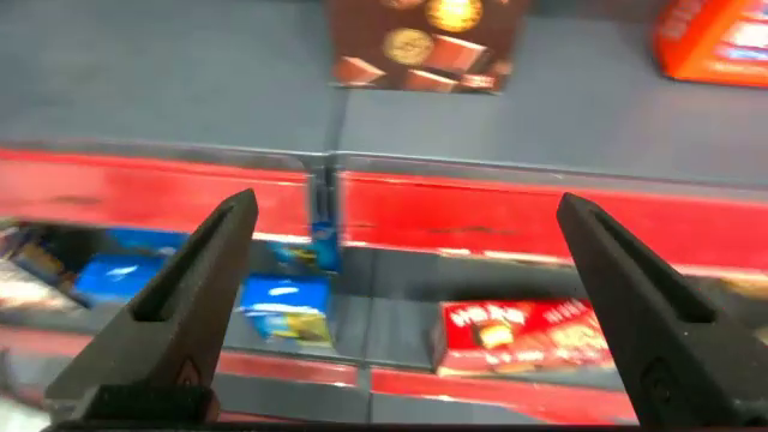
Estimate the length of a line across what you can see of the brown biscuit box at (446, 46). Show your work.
True size ≈ 8.9 cm
Endpoints: (335, 46), (511, 46)
Apparent size = 511 - 335 = 176 px
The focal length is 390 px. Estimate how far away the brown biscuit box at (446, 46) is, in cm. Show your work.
Depth = focal length × true size / apparent size = 390 × 8.9 / 176 = 19.7 cm
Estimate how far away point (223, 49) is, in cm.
24.2
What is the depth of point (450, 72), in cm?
20.9
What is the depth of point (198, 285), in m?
0.083
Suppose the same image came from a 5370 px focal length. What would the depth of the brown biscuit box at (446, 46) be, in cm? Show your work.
Depth = focal length × true size / apparent size = 5370 × 8.9 / 176 = 271.6 cm
